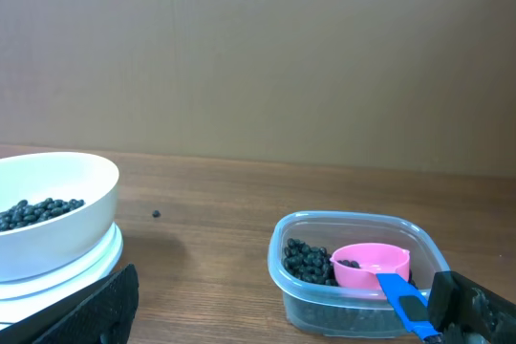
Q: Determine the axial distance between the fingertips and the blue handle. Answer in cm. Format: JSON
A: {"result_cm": 10.3}
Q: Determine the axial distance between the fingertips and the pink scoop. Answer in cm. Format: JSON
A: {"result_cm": 18.8}
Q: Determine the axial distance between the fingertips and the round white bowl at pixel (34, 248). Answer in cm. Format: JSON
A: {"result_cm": 12.9}
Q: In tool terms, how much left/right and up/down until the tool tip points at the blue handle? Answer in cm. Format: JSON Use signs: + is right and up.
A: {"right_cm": 8.1, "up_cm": -10.7}
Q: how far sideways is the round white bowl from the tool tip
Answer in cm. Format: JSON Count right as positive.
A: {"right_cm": -20.9}
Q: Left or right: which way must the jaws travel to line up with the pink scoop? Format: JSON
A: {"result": "right"}
